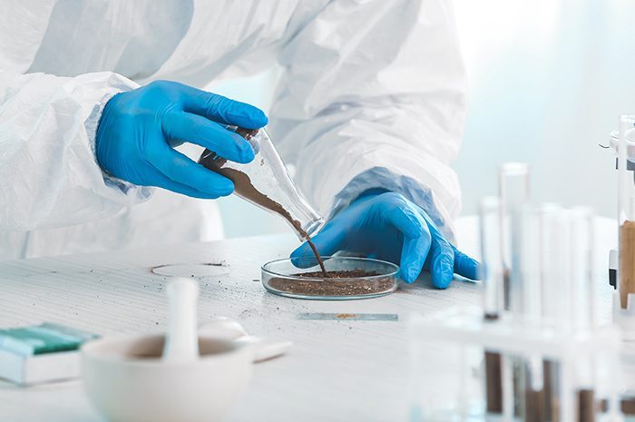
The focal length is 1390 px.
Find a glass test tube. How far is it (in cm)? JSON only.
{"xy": [512, 253], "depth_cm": 74.7}
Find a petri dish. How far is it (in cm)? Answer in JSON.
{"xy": [331, 288], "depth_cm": 103.5}
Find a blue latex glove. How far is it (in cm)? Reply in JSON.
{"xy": [393, 238], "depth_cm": 116.8}
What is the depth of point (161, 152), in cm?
105.6
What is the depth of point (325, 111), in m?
1.398
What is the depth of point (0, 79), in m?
1.127
